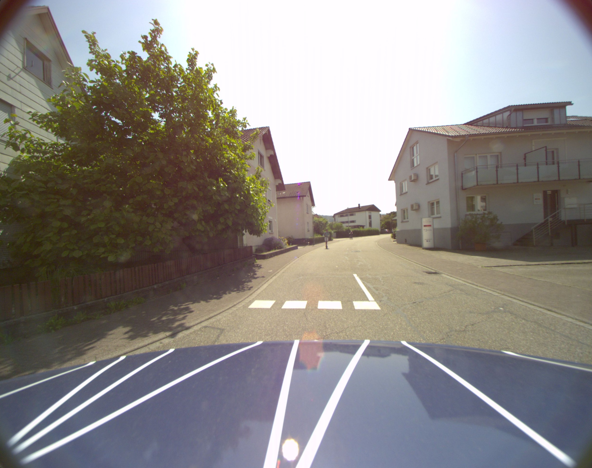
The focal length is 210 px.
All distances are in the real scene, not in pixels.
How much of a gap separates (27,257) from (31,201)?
1452 millimetres

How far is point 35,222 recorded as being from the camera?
522 cm

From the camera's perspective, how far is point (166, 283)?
555 cm

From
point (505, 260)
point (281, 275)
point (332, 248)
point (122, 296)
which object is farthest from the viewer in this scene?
point (332, 248)

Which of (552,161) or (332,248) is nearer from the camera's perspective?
(552,161)

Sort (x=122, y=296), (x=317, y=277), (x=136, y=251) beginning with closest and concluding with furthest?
1. (x=122, y=296)
2. (x=136, y=251)
3. (x=317, y=277)

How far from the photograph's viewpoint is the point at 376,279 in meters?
7.50

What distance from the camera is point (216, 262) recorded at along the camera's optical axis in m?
7.75

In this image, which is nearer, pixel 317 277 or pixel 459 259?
pixel 317 277

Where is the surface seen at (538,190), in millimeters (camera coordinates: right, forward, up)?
(15852, 13658, 2990)

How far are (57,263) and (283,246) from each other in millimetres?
12334

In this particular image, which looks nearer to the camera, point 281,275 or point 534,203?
point 281,275

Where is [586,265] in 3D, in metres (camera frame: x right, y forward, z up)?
(11.06, 7.94, -1.10)

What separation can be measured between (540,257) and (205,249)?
17.9 m

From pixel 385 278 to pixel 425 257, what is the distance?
6118 millimetres

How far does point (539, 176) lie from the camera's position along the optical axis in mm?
12437

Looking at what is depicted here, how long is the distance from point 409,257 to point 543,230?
9740mm

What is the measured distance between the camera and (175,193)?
255 inches

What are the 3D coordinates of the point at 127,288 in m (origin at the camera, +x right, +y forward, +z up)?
(-3.75, 4.59, -1.15)

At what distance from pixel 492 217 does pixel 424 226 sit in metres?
3.81

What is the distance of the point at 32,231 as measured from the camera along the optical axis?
582 cm

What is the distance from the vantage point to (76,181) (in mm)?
5675

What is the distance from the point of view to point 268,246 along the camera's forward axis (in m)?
15.7
